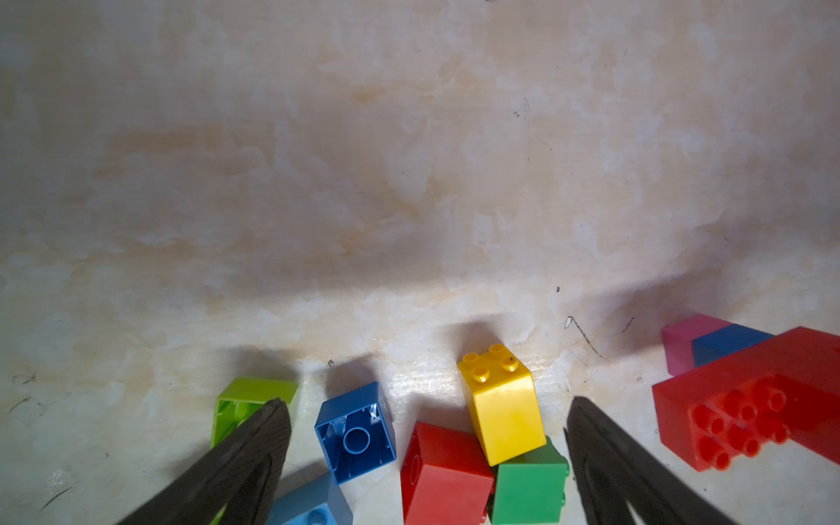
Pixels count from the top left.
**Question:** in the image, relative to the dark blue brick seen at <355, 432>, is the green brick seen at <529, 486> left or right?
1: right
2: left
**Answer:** 1

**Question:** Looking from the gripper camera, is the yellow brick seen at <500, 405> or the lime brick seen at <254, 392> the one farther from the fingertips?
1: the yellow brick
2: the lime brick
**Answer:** 2

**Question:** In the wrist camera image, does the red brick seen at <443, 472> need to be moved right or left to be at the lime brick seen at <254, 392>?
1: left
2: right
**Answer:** 1

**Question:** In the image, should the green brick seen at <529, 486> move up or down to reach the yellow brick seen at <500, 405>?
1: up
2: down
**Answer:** 1

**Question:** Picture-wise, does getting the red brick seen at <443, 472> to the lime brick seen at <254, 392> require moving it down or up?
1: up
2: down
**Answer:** 1

